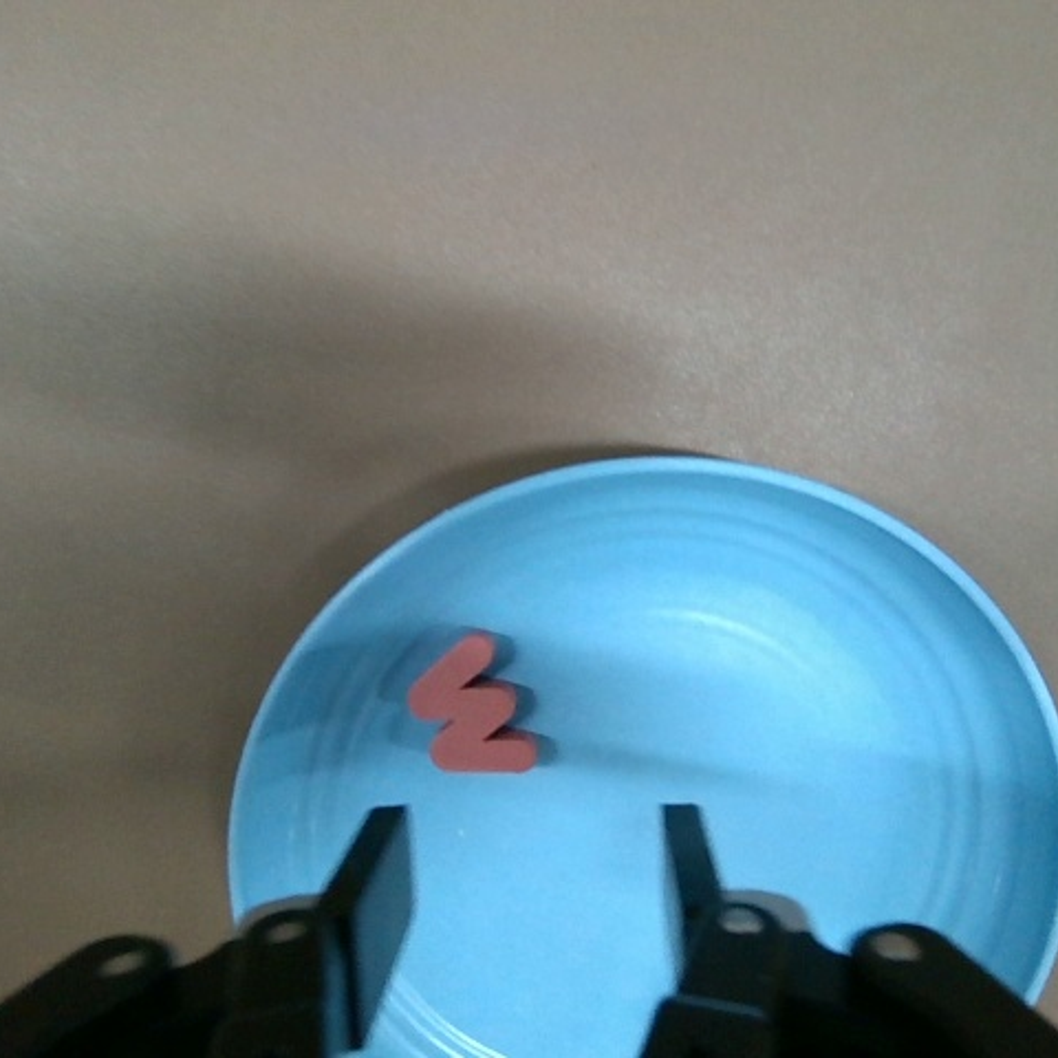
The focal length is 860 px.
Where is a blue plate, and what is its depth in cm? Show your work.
Location: (730, 638)
Opposite edges: (231, 814), (1047, 696)
Size in the image = √((1047 − 231)² + (814 − 696)²) = 824 px
Actual size ≈ 18.6 cm
Depth = focal length × actual size ÷ size in the image = 860 × 18.6 ÷ 824 = 19.4 cm
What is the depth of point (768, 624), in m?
0.207
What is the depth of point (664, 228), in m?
0.194
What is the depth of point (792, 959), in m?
0.110
